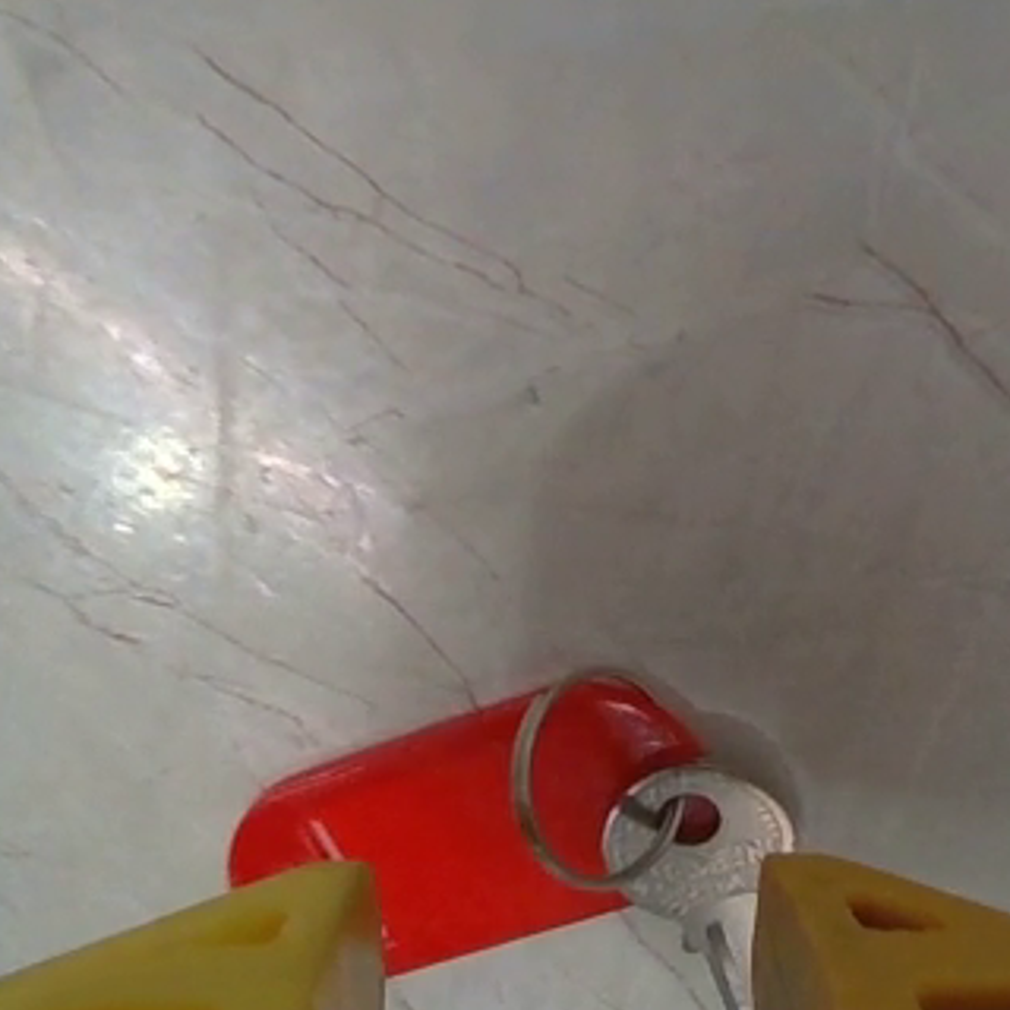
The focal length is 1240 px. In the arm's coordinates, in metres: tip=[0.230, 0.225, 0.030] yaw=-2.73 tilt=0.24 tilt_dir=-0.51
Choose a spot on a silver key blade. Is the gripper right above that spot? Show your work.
Silver key blade: at (702, 856)
Spot straight below the gripper: (591, 809)
Gap right in the image ≈ 0.009 m
Gap up in the image ≈ -0.004 m
Image right, in the arm's axes = (cos(yaw), sin(yaw)) = (cos(-2.73), sin(-2.73)) = (-0.916, -0.400)
Image up, in the arm's axes = (-sin(yaw), cos(yaw)) = (0.400, -0.916)
Move = gap right × image right + gap up × image up = 0.009 × (-0.916, -0.400) + (-0.004) × (0.400, -0.916) = (-0.010, 0.000) m
New position = tip + move = (0.230, 0.225) + (-0.010, 0.000) = (0.220, 0.225) m
Distance to move = √((-0.010)² + 0.000²) = 0.010 m
Lined up (within 0.02 m)? 0.010 < 0.02, so yes
